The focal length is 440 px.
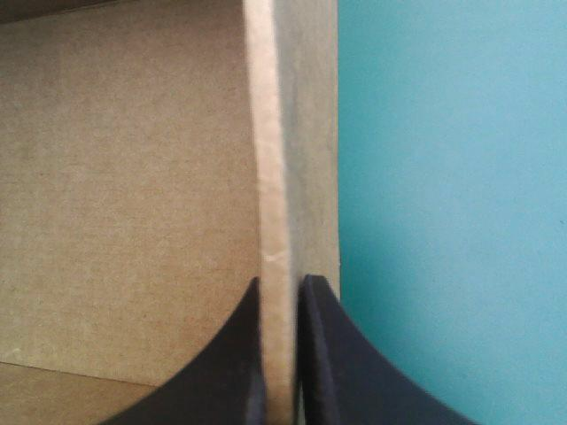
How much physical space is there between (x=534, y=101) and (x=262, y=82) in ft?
1.077

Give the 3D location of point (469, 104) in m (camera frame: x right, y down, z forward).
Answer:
(0.151, -0.070, 0.355)

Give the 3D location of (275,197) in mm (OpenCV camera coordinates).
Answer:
(-1, 1, 83)

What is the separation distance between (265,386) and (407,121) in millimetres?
324

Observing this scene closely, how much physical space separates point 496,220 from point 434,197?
0.148 feet

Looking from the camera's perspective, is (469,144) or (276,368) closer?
(276,368)

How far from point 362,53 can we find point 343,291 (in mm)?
221

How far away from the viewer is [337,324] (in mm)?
92

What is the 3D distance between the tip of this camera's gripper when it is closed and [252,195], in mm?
69

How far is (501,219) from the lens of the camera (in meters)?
0.313

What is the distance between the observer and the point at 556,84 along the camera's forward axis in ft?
1.109

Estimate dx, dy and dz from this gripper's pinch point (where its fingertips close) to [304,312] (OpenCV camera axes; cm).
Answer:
(0.4, -0.4, -2.2)

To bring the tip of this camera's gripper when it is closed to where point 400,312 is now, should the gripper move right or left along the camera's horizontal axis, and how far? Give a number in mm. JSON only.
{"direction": "right", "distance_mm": 81}

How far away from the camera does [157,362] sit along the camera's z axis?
7.57 inches

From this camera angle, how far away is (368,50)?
1.336 feet

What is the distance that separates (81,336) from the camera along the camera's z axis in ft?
0.660

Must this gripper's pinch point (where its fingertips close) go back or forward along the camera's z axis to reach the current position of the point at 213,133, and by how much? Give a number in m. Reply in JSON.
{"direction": "forward", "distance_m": 0.063}

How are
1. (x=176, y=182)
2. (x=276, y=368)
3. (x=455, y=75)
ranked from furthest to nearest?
1. (x=455, y=75)
2. (x=176, y=182)
3. (x=276, y=368)

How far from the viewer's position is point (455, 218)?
32.3 cm

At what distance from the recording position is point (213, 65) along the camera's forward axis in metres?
0.185

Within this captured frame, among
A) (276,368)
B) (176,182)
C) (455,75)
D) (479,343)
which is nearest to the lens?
(276,368)

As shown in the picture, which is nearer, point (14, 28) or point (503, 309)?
point (14, 28)

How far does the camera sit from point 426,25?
396 mm

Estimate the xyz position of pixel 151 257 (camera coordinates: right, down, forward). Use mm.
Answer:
(-57, 28, 191)

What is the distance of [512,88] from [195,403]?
362 mm

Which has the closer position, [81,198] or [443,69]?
[81,198]

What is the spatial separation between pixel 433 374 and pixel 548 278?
0.322ft
